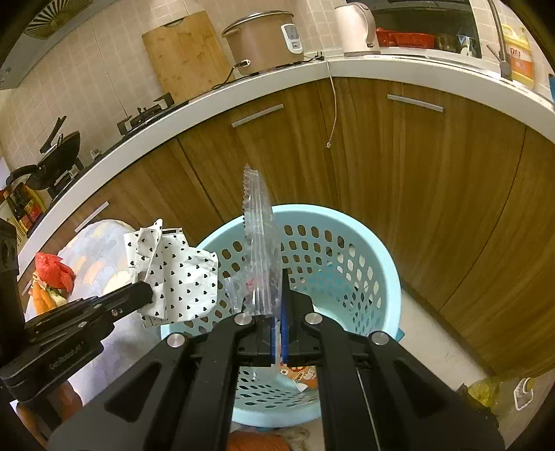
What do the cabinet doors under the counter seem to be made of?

They seem to be made of brown wood or a wood-look laminate.

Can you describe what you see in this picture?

Your two black gripper arms reach over a light teal basket with holes in its sides, with a white speckled cloth by the left one, in a kitchen with curved wooden cabinets and a white-edged counter.

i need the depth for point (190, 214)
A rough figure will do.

I'd say 54 cm.

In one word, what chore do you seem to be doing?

Laundry

